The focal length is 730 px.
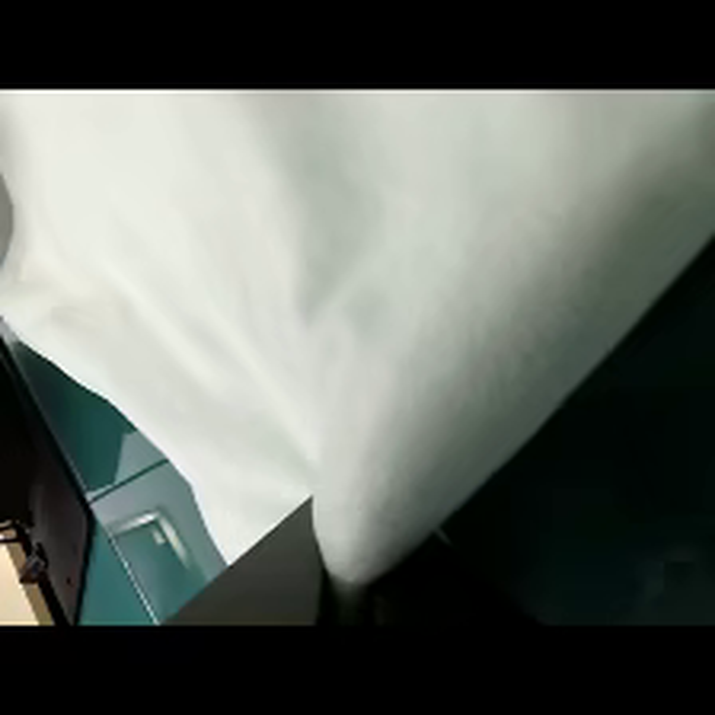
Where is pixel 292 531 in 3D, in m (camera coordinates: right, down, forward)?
(-0.004, 0.026, 0.140)

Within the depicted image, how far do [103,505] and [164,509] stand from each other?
10.0cm

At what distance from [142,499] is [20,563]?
11.76 inches

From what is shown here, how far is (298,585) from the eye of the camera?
0.117 m

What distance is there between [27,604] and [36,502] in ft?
0.379

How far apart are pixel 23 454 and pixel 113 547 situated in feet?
0.474

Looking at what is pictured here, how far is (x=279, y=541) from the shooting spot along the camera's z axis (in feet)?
0.441

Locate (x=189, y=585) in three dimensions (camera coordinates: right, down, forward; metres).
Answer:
(-0.059, 0.092, 0.356)

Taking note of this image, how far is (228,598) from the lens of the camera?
11.1 cm

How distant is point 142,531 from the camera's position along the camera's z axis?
39.2cm

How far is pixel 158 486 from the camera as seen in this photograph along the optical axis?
1.156 feet

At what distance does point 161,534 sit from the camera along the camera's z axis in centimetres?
36.9

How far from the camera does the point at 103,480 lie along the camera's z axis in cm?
42.4

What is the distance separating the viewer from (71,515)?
1.612ft

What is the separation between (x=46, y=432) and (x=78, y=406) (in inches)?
3.42

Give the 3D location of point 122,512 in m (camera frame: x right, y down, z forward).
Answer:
(-0.105, 0.064, 0.410)

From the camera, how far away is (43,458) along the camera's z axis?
0.516 metres

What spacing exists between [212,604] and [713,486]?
3.42 inches
